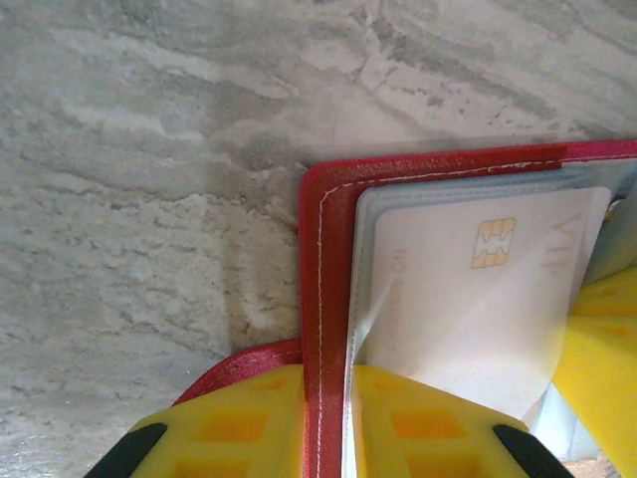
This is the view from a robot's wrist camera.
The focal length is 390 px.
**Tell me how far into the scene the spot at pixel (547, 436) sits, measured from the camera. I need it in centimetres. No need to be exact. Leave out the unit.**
12

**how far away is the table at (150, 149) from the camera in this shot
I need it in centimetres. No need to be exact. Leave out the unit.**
6

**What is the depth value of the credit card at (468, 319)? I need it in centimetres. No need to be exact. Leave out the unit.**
9

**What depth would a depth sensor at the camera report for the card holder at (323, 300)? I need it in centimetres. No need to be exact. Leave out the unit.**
8

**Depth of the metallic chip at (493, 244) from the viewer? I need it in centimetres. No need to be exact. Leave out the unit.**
8

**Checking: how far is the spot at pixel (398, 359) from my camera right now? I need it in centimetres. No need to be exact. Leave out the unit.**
9

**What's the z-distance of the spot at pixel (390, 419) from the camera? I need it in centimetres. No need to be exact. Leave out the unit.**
7

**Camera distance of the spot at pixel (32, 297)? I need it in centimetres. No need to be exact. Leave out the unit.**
7

